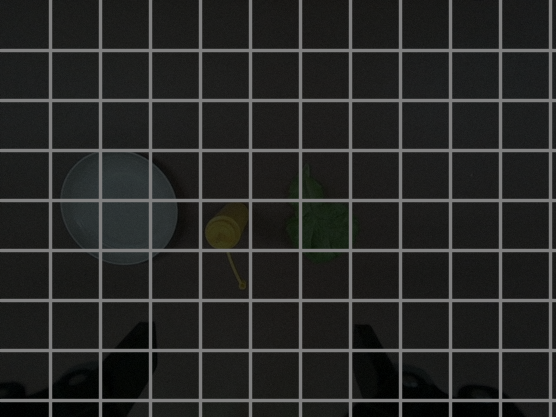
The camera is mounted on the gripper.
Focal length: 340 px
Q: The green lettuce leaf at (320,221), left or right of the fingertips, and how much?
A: 0.08 metres right
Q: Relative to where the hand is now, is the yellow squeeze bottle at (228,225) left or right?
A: left
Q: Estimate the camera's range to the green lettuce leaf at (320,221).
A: roughly 0.57 metres
